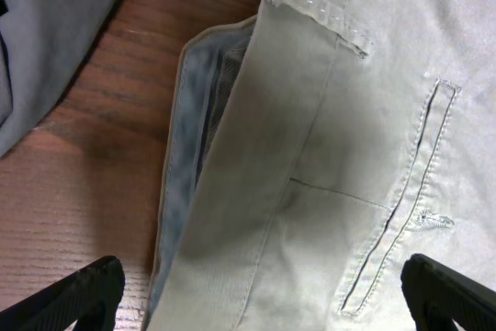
How far sideways must you move the gripper to be aligned with the white garment located at (381,161)? Give it in cm. Tell me briefly.
Maybe 7.9 cm right.

How far is it, along the gripper's heading, from the fingertips to the darker grey garment located at (29,35)? Give it in cm. Tell me briefly.
Around 5.8 cm to go.

State whether the darker grey garment located at (29,35) appears left or right of the gripper. Tell me briefly.
Hmm, left.

